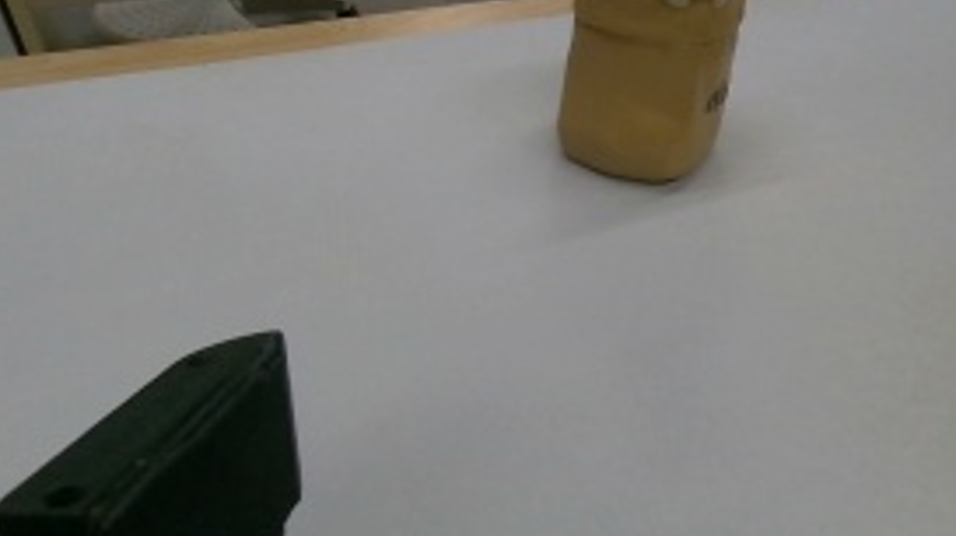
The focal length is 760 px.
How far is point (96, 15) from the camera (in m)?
1.593
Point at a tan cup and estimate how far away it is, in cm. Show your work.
Pixel: (649, 64)
Endpoints: (570, 45), (725, 76)
Apparent size = √((725 - 570)² + (76 - 45)²) = 158 px
True size ≈ 6.3 cm
Distance from the camera = focal length × true size / apparent size = 760 × 6.3 / 158 = 30.3 cm
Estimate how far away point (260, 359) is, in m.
0.084
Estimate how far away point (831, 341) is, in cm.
25.3
